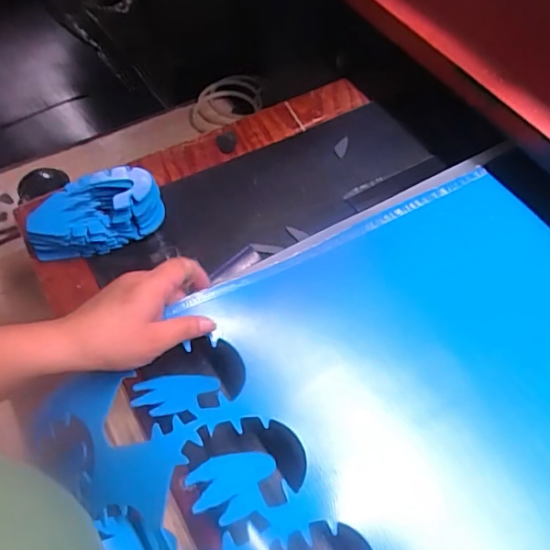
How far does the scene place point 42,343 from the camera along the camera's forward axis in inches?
14.36

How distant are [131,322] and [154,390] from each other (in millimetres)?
66

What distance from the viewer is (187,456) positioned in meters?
0.36

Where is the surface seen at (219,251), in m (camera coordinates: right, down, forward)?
(-0.060, -0.025, 0.557)

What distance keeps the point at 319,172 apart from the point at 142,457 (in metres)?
0.38

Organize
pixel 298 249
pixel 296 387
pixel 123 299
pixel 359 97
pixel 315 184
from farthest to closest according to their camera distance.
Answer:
pixel 359 97
pixel 315 184
pixel 298 249
pixel 296 387
pixel 123 299

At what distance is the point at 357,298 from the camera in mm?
481

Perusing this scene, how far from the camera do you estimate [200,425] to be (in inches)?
14.80

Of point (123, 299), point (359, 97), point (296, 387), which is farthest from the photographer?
point (359, 97)

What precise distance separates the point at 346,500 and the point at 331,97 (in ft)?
1.70

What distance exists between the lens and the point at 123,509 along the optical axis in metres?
0.37

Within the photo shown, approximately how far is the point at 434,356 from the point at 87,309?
28.9cm

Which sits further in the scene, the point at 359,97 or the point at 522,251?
the point at 359,97

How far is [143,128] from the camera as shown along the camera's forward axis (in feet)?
3.36

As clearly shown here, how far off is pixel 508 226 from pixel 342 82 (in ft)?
1.04

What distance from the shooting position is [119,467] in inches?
14.97

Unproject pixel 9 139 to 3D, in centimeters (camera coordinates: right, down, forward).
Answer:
(-61.9, -31.5, 119.9)

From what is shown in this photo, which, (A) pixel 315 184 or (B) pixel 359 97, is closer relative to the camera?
(A) pixel 315 184

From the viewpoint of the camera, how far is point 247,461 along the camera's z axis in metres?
0.37

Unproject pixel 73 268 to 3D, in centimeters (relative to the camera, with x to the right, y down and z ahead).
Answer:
(-20.9, -0.7, 53.4)

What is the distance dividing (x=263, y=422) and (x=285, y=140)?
373 mm

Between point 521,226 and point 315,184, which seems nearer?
point 521,226

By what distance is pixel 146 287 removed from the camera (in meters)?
0.39
